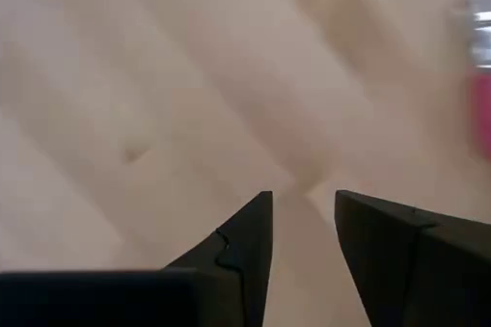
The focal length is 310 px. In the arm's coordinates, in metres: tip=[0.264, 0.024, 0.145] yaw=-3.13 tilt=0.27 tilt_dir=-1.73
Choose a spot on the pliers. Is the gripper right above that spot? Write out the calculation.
Pliers: at (488, 113)
Going straight down, the gripper lands at: (282, 156)
Gap right in the picture ≈ 0.181 m
Gap up in the picture ≈ 0.038 m
Picture right, in the arm's axes = (cos(yaw), sin(yaw)) = (cos(-3.13), sin(-3.13)) = (-1.000, -0.012)
Picture up, in the arm's axes = (-sin(yaw), cos(yaw)) = (0.012, -1.000)
Move = gap right * picture right + gap up * picture up = 0.181 * (-1.000, -0.012) + 0.038 * (0.012, -1.000) = (-0.181, -0.040) m
Goal = tip + move = (0.264, 0.024) + (-0.181, -0.040) = (0.083, -0.016) m
Length of the move = sqrt((-0.181)^2 + (-0.040)^2) = 0.185 m
Lined up (within 0.02 m)? 0.185 >= 0.02, so no
